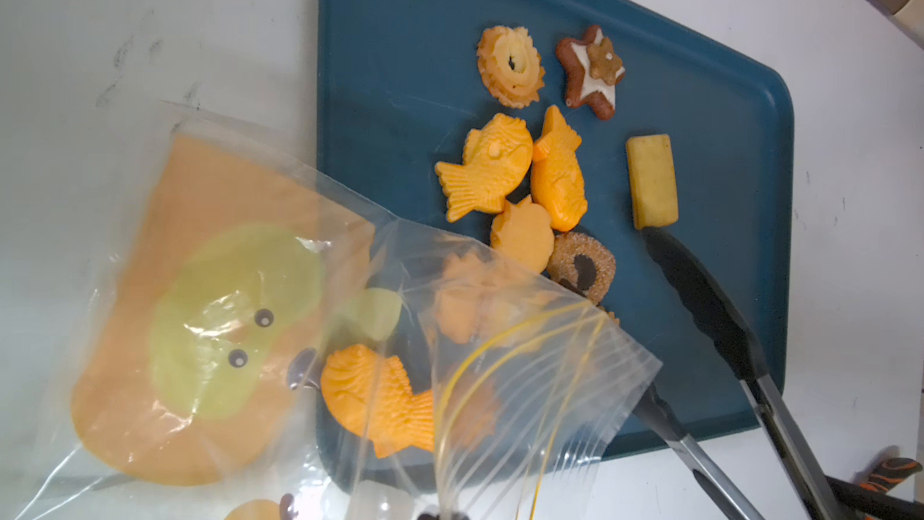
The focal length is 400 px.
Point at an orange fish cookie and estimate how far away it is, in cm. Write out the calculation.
Pixel: (482, 181)
Endpoints: (439, 177), (532, 154)
Size in pixels = sqrt((532 - 439)^2 + (177 - 154)^2) = 96 px
True size: about 5.1 cm
Distance = focal length * true size / size in pixels = 400 * 5.1 / 96 = 21.2 cm
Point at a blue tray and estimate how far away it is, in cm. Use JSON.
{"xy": [408, 13], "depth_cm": 19.6}
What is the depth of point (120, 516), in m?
0.158
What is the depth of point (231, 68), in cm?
16.8
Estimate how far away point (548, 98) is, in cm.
23.0
